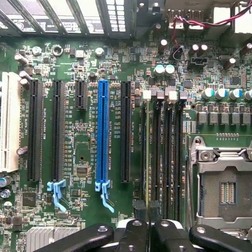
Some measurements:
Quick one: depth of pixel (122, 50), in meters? Looks like 0.198m.
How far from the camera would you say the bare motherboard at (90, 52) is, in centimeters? About 19.8cm from the camera.
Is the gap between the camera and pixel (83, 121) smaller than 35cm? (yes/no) Yes
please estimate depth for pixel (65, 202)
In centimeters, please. Approximately 19.2cm.
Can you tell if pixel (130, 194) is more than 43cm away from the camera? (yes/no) No
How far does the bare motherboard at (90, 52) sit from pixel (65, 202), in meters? That's roughly 0.143m.
